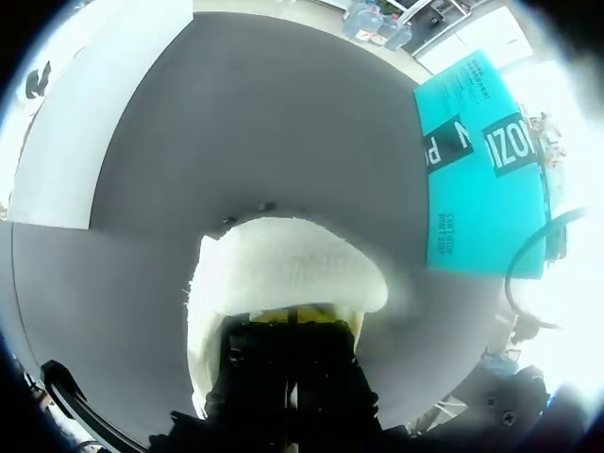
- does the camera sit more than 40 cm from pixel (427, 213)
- No.
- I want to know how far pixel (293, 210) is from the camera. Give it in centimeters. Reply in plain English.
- The camera sees pixel (293, 210) at a depth of 15.8 cm.
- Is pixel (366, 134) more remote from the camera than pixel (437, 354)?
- No.
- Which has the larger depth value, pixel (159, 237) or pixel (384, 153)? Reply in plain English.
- Of pixel (159, 237) and pixel (384, 153), the more remote from the camera is pixel (384, 153).
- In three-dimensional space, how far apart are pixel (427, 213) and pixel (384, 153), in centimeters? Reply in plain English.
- Straight-line distance, pixel (427, 213) to pixel (384, 153): 9.7 cm.
